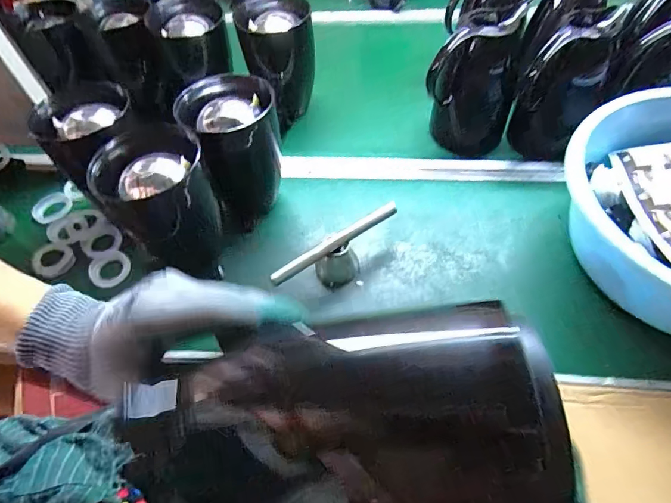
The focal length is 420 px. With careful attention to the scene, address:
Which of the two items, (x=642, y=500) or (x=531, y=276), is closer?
(x=642, y=500)

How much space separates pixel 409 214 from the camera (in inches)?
25.75

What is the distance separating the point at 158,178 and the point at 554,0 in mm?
677

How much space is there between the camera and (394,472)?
19.5 centimetres

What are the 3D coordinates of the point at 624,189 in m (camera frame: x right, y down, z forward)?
(0.394, -0.085, 0.569)

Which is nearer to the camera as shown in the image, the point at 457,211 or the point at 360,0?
the point at 457,211

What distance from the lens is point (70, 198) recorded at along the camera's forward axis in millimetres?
714

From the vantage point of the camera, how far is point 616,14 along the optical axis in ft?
2.00

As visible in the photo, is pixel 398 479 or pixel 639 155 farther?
pixel 639 155

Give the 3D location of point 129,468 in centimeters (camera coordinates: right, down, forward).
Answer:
(-18.5, 19.5, 37.4)

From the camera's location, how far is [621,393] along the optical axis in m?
0.46

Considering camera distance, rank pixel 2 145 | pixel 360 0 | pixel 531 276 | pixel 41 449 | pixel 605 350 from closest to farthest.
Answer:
1. pixel 41 449
2. pixel 605 350
3. pixel 531 276
4. pixel 2 145
5. pixel 360 0

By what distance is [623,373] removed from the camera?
1.672ft

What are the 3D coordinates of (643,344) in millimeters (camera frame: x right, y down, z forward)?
(388, 117, 524)

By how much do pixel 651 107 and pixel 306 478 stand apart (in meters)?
0.68

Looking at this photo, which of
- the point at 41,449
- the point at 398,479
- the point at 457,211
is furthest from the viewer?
the point at 457,211

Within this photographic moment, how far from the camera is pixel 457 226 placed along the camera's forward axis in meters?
0.64

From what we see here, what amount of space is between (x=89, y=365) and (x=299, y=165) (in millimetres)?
526

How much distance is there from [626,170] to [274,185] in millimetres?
505

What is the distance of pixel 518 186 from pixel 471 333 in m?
0.54

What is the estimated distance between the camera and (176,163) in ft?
1.64

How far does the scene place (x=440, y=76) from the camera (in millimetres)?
654

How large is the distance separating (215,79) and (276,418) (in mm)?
506
